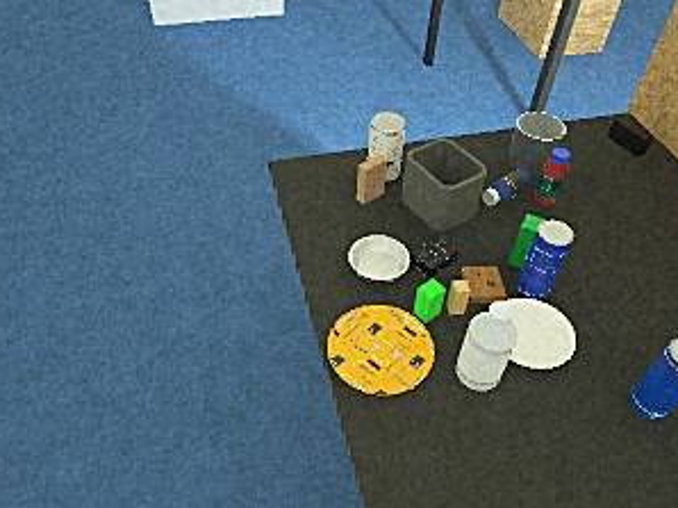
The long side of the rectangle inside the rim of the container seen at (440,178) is 0.109 m.
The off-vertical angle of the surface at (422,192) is 0°.
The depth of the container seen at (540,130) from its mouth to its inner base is 0.089 m.
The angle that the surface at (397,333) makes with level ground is 1°.
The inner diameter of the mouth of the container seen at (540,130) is 0.089 m.
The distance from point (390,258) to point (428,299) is 0.147 m.
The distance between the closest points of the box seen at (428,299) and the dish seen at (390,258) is 0.055 m.
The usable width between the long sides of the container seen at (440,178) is 0.089 m.
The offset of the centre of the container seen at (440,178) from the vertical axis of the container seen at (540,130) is 0.243 m.
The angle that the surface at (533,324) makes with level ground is 1°.
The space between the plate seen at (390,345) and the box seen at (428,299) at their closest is 0.012 m.
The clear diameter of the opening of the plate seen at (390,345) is 0.156 m.
